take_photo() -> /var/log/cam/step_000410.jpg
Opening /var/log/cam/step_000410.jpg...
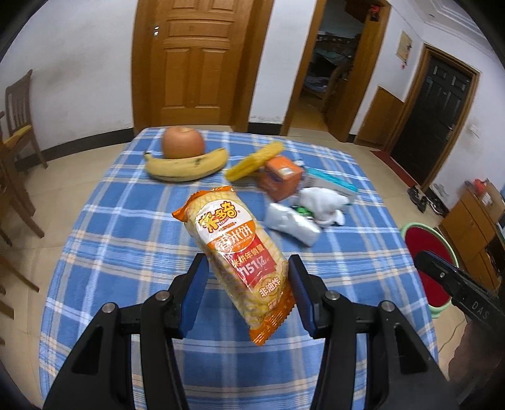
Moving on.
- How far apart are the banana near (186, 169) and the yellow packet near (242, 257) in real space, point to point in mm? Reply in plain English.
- That's roughly 201 mm.
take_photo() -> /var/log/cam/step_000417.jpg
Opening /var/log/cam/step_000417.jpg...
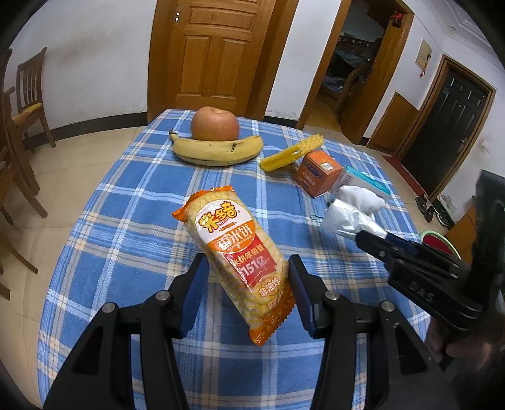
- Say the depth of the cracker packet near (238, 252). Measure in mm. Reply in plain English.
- It's about 107 mm away.
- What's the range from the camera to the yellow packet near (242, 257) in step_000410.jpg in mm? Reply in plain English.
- Estimated at 106 mm.
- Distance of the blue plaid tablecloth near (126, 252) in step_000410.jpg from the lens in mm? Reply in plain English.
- I'd estimate 188 mm.
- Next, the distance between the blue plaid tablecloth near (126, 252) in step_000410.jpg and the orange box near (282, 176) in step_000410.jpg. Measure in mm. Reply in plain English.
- 220 mm
